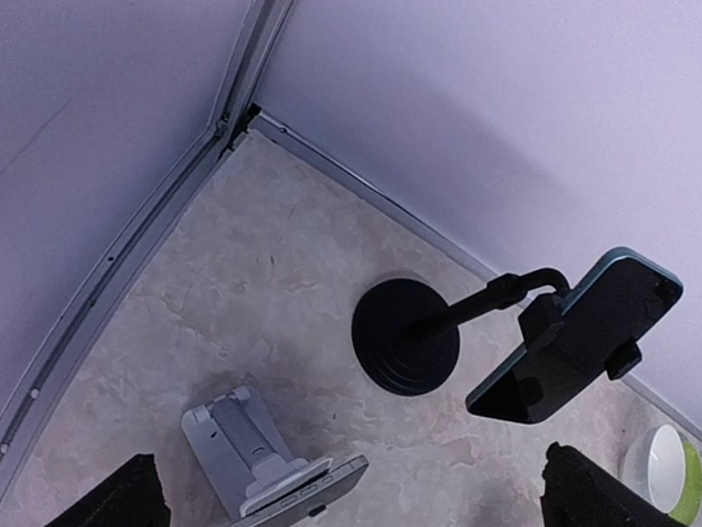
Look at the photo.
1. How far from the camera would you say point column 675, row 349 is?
20.1 inches.
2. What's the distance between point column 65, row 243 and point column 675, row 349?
27.8 inches.
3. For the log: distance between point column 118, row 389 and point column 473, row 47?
15.1 inches.
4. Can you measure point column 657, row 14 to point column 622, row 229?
9.0 inches.
